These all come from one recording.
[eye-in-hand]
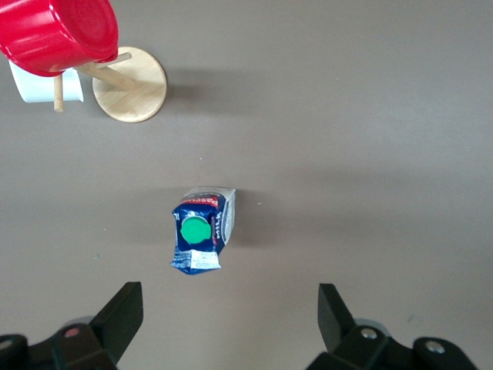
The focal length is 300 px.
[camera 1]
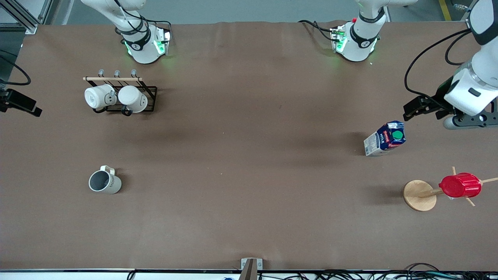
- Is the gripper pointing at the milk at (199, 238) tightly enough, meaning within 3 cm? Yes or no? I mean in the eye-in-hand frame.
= No.
